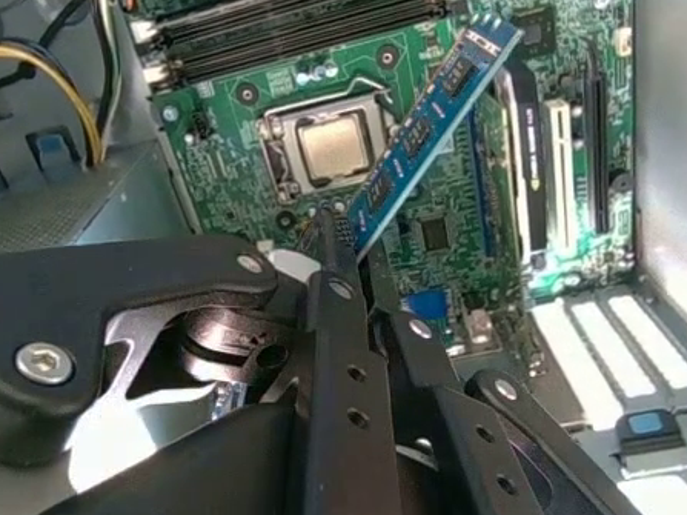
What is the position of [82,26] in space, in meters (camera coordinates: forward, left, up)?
(0.316, 0.138, 0.122)

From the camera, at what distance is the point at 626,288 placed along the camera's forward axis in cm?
38.3

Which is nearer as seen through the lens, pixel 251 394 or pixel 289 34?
pixel 251 394

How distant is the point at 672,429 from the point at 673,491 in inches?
1.05

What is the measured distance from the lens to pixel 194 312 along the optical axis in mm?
109

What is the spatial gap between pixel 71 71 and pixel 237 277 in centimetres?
27.3

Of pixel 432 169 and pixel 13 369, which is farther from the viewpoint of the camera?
pixel 432 169

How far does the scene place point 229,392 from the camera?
0.118 meters

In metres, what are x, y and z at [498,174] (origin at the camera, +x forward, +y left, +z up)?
(0.292, -0.072, 0.038)

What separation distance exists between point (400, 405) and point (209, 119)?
257mm

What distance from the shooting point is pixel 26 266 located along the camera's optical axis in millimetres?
85

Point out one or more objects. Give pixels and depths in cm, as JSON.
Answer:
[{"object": "processor", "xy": [332, 146], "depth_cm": 33.4}]

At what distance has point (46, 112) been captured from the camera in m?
0.336

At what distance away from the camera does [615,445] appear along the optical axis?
0.907ft

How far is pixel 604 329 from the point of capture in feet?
1.154

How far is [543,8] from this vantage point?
310 millimetres

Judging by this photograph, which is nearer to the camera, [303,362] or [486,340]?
[303,362]

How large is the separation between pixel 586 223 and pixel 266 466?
326 mm
